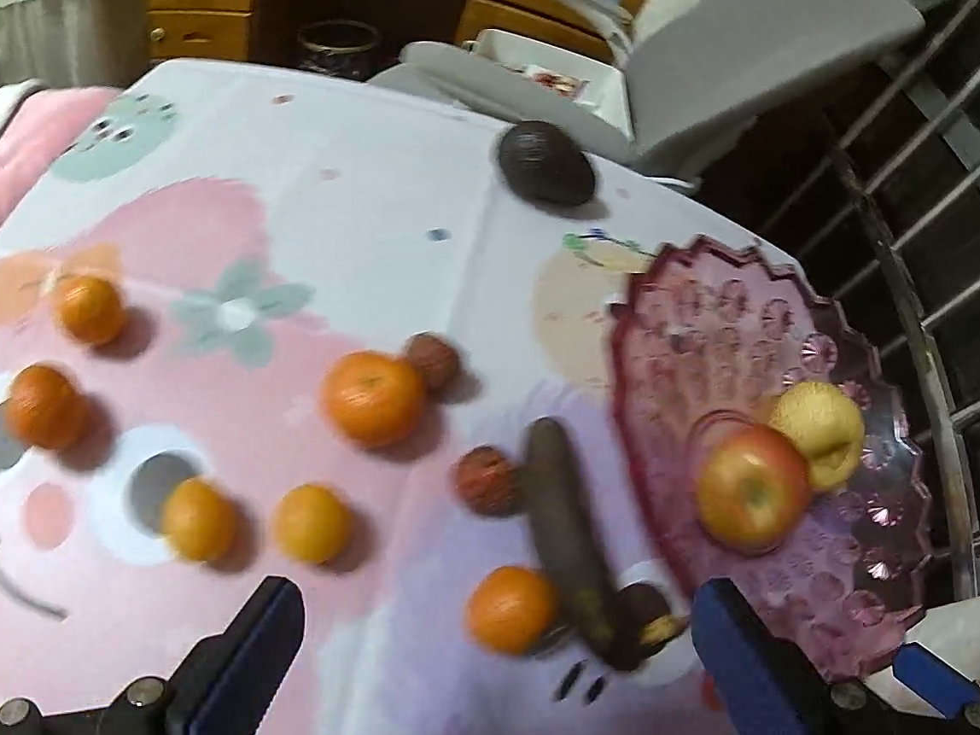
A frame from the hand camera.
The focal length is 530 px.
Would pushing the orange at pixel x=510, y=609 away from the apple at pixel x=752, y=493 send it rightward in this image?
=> No.
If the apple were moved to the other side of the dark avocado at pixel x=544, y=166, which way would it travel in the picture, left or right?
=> Left.
